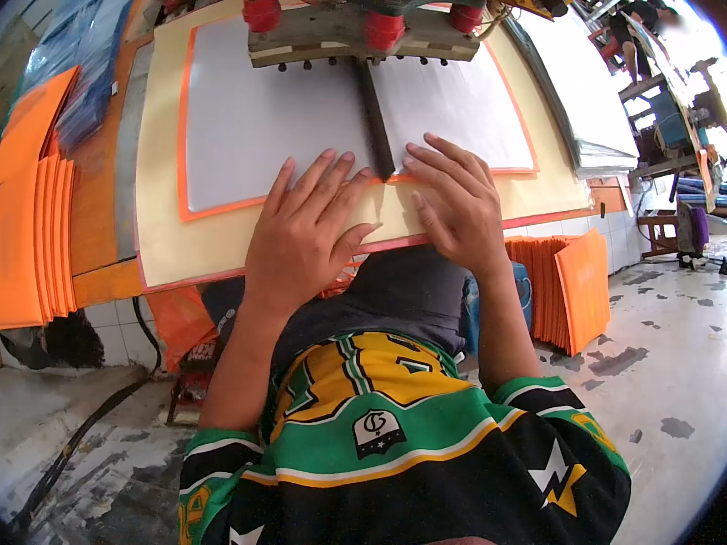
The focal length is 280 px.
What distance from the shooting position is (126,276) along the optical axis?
0.273 metres

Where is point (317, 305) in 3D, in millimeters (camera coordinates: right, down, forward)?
(-89, 65, 537)

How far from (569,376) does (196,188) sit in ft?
3.017

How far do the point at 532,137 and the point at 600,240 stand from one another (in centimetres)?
64.0

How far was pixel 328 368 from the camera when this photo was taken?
362 millimetres

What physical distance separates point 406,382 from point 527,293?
0.582 metres

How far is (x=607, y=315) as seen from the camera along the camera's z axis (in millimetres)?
719

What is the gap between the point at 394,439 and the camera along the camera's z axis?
0.747ft

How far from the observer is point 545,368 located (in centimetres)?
69.4

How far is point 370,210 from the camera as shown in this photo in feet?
1.008

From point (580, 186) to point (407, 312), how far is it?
1.313 ft

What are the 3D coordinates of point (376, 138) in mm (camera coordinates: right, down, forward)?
(17, -152, 293)

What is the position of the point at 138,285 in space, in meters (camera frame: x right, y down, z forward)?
(-0.290, 0.019, 0.275)

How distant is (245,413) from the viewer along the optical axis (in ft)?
0.981

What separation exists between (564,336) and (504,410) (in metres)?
0.695

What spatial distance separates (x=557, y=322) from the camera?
76.9 centimetres

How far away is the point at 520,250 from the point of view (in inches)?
36.85

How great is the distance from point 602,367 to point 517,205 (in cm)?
64.9
